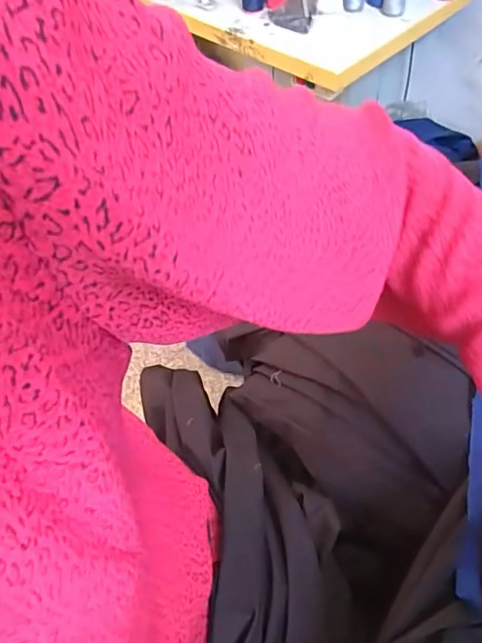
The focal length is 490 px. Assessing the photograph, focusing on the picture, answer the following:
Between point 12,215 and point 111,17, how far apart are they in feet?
0.208

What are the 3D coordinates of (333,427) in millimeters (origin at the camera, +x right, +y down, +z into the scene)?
(102, 115, 518)

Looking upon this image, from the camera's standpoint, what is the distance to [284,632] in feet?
1.354

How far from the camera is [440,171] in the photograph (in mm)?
246

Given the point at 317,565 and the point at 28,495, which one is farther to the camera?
the point at 317,565

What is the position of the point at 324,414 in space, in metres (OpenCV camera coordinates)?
(0.094, 0.101, 0.526)

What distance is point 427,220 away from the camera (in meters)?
0.245

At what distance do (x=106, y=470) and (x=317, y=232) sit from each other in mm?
134

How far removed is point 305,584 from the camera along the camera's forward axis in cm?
43.9

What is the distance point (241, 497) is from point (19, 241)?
40.0 cm

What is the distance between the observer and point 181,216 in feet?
0.541

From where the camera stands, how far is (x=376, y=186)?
233 millimetres

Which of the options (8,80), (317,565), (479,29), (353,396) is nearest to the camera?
(8,80)

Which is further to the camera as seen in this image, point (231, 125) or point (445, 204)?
point (445, 204)

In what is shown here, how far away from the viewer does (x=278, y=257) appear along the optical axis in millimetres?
214

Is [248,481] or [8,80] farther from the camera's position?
[248,481]

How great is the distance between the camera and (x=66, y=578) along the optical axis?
0.174 m

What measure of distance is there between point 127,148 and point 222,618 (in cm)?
38.6

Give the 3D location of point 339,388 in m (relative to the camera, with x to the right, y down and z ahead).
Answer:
(0.111, 0.074, 0.527)

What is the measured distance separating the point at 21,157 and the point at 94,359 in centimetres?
8.8

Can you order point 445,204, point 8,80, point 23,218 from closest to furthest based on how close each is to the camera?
1. point 8,80
2. point 23,218
3. point 445,204

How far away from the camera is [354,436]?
50.8 cm

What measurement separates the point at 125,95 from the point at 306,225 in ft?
0.338
